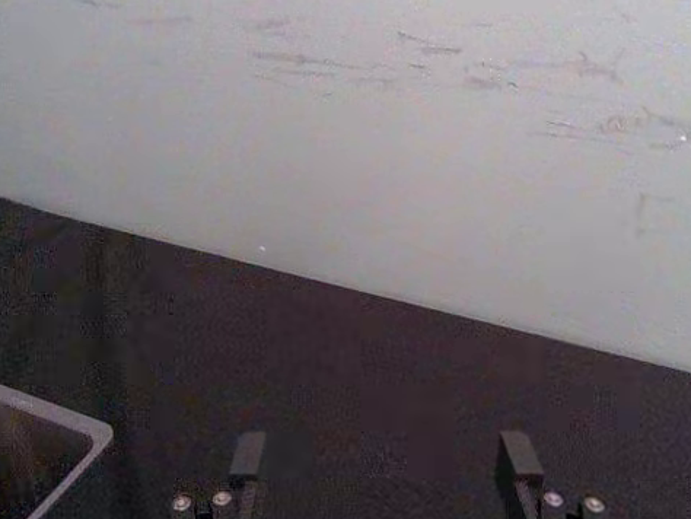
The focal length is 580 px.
Hey, which is nearer the camera, the spot at pixel column 467, row 166 or the spot at pixel column 114, row 404?
Answer: The spot at pixel column 114, row 404
The spot at pixel column 111, row 12 — depth?
Answer: 0.404 m
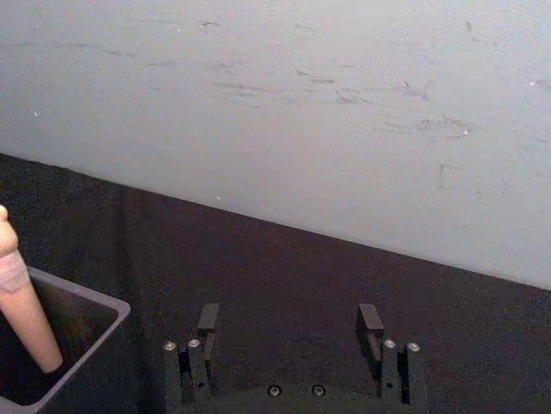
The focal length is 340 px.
Hey, which is nearer the camera, the spoon handle at column 21, row 302 or the spot at pixel column 232, row 199?
Answer: The spoon handle at column 21, row 302
The spot at pixel column 529, row 32 — depth?
Answer: 0.282 m
